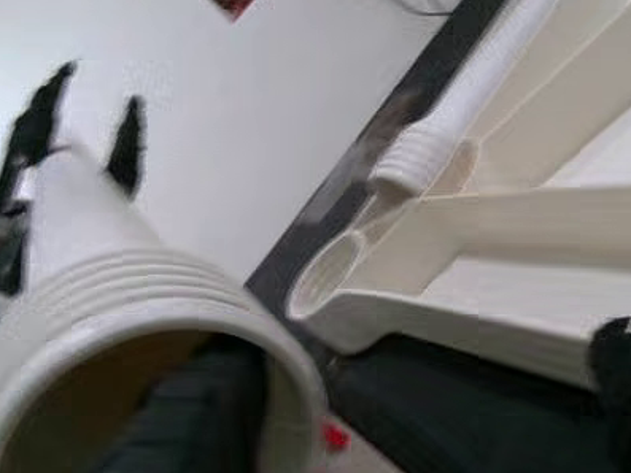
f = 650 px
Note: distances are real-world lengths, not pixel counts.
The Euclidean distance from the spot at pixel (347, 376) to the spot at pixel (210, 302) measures 242 millimetres.
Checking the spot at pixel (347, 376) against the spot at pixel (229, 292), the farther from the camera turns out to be the spot at pixel (347, 376).
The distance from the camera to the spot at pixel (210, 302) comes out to 93 millimetres.
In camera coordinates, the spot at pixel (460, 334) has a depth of 235 millimetres.
